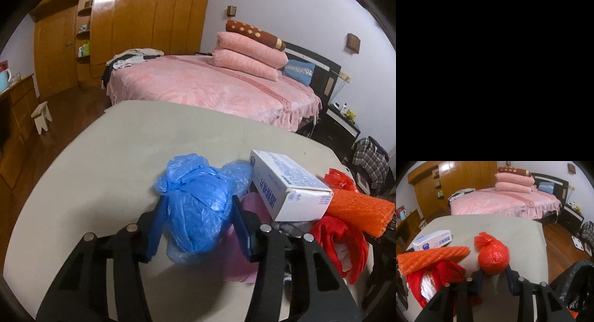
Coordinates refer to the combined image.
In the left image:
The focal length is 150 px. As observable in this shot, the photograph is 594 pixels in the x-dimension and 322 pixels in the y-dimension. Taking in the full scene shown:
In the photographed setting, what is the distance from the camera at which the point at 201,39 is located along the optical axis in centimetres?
258.5

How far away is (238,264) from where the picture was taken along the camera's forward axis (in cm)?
9.6

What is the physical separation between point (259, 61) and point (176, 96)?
101.0cm

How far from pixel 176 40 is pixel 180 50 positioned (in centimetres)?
26.3

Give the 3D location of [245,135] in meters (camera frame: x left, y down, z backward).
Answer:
(-0.084, -0.050, -0.265)

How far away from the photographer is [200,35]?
2501mm

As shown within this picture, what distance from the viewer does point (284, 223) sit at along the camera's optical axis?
104mm

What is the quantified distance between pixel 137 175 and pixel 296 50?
237.2cm

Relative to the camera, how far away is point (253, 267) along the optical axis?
9.1 centimetres

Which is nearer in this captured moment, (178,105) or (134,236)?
(134,236)

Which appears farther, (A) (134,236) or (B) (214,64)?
(B) (214,64)

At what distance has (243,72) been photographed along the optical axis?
1.07 m

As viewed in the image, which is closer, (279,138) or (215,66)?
(279,138)

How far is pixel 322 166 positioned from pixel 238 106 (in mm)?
355

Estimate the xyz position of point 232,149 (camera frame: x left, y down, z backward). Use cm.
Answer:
(-5.1, -2.0, -22.9)

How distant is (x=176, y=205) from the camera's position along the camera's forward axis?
0.11 meters

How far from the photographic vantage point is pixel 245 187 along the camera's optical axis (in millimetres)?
141

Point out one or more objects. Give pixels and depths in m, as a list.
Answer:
- pink sheet (237, 255): 0.101 m
- grey bench (111, 173): 0.168 m
